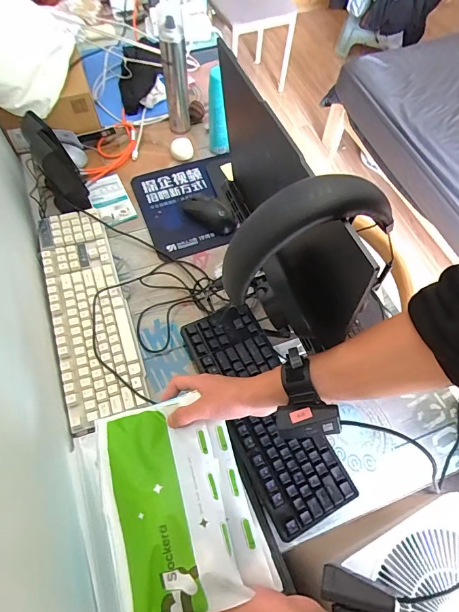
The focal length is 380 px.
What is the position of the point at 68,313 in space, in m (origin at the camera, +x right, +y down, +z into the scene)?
(-0.288, 0.013, 0.687)

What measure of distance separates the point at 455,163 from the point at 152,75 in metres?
1.062

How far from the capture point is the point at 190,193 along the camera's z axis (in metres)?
0.851

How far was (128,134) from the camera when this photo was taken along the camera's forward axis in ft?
3.124

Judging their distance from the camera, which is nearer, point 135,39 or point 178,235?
point 178,235

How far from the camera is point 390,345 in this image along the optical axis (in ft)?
1.314

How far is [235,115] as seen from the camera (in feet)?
2.708

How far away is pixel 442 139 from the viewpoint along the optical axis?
4.536 ft

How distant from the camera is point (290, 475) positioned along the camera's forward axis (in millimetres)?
560

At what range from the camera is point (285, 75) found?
2.023 meters

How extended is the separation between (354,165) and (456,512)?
1.792 metres

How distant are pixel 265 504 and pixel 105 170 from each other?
762mm

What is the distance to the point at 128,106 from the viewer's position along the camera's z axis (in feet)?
3.257

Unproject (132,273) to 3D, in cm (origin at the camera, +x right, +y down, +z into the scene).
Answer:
(-19.4, -6.6, 76.7)

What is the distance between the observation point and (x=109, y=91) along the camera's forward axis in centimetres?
109.2

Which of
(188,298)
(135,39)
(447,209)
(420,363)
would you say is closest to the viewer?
(420,363)

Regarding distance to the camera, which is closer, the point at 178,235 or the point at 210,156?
the point at 178,235

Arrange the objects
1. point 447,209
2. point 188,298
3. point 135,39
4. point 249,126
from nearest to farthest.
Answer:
point 188,298, point 249,126, point 135,39, point 447,209

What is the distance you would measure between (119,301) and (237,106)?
481 millimetres

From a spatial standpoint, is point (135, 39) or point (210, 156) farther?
point (135, 39)

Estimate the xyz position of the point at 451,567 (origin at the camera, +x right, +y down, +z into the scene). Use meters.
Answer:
(0.313, 0.369, 0.540)

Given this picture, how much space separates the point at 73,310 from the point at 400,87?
1.509 m

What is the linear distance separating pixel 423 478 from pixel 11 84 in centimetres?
104.3
